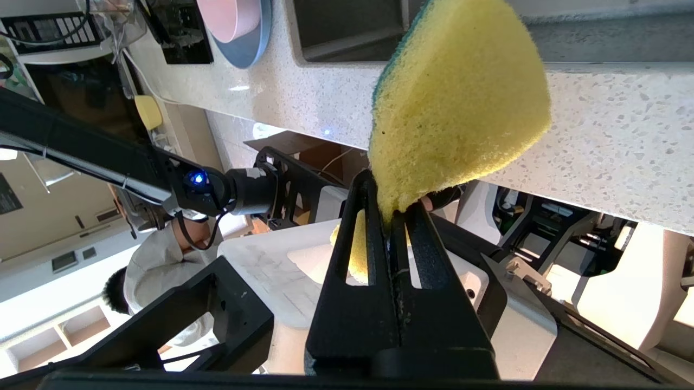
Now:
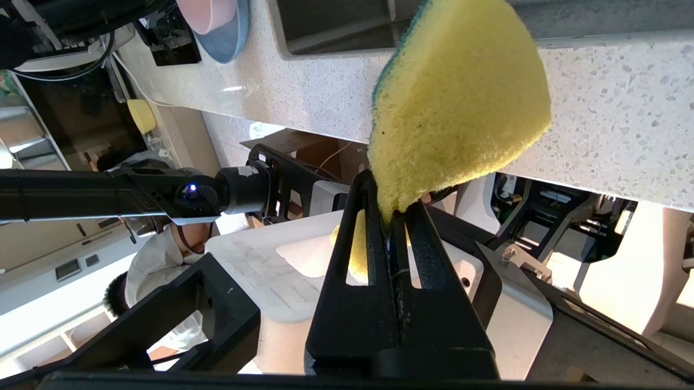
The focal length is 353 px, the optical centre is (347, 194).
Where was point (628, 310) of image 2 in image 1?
[625, 324]
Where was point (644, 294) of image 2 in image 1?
[642, 311]
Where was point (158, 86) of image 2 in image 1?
[166, 83]
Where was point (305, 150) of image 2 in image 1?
[308, 153]
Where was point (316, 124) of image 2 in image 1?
[328, 131]
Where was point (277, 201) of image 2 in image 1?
[283, 204]
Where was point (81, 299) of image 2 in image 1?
[77, 291]
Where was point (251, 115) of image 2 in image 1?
[261, 118]
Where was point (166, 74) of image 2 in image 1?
[176, 72]
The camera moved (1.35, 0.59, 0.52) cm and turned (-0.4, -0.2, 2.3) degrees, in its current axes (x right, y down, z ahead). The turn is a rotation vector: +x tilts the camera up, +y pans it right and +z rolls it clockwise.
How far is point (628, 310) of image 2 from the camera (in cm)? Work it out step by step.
Same point in image 1: (625, 324)
Lens distortion: small
Without the rotation = (625, 324) rotated by (0.4, 0.2, -2.3) degrees = (631, 310)
Parallax in x = 631 − 628 = 3 px, too small to triangulate
Estimated depth ≈ 88.7 cm
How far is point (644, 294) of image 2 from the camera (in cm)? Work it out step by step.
Same point in image 1: (642, 311)
Lens distortion: small
Without the rotation = (642, 311) rotated by (0.4, 0.2, -2.3) degrees = (648, 297)
Parallax in x = 648 − 644 = 4 px, too small to triangulate
Estimated depth ≈ 84.8 cm
